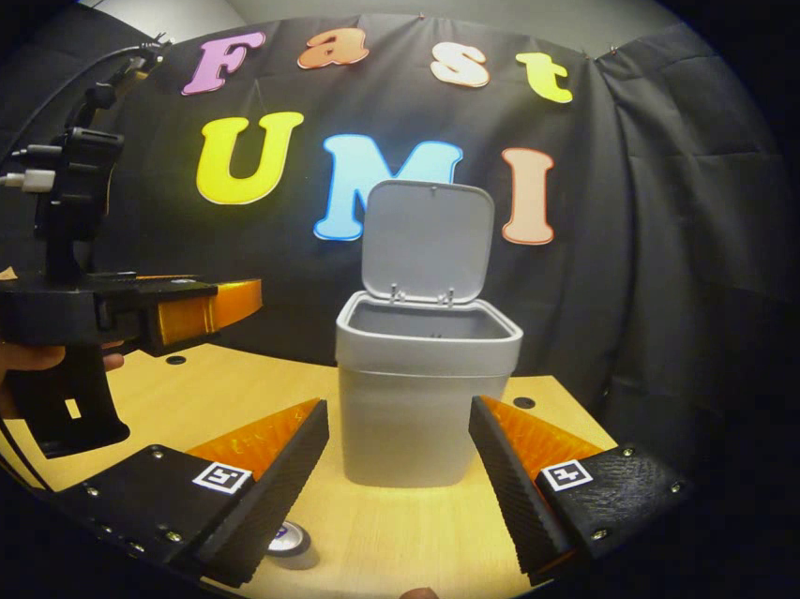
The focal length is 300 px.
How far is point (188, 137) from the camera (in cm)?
57.8
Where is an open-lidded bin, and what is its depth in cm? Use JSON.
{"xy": [429, 343], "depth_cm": 24.6}
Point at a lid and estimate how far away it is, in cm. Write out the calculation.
Location: (429, 218)
Edge pixels: (362, 237), (489, 246)
Size in the image = √((489 − 362)² + (246 − 237)²) = 127 px
Real size ≈ 19.4 cm
Distance = focal length × real size ÷ size in the image = 300 × 19.4 ÷ 127 = 45.8 cm
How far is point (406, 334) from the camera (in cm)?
47.5
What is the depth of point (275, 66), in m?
0.621
